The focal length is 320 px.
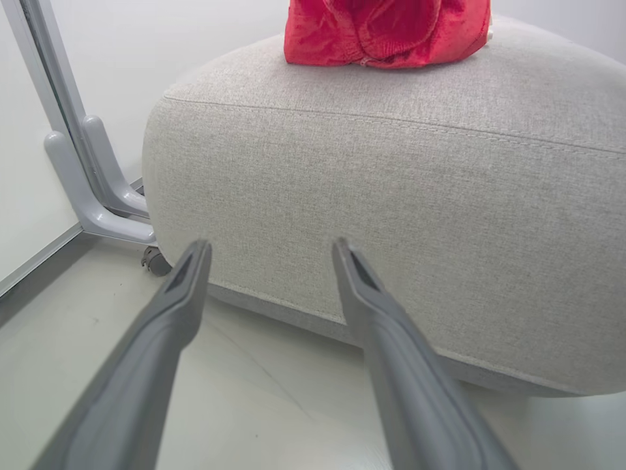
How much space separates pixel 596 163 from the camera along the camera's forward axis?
0.724 feet

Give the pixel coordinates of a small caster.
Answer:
(155, 260)

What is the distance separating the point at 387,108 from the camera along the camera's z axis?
0.25m

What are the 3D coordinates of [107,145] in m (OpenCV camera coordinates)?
(-0.382, -0.166, 0.546)

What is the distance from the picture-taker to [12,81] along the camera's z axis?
14.68 inches

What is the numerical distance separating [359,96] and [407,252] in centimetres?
13.5

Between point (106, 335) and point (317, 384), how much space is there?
32.1 cm

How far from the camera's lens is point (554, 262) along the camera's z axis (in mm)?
243

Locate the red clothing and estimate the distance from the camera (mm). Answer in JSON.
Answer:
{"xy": [384, 32], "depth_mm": 252}

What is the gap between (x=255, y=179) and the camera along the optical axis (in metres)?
0.28

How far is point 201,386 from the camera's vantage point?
16.03 inches

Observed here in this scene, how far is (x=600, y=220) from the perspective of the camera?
22.4 cm

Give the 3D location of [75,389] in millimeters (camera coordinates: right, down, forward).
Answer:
(-312, 205, 385)

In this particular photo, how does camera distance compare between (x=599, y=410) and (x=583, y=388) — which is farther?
(x=599, y=410)

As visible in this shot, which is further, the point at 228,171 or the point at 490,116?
the point at 228,171

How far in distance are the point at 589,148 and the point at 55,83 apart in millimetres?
648

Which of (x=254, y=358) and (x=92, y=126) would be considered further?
(x=92, y=126)

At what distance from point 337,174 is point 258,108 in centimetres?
9.4

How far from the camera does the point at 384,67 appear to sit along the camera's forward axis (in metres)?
0.27
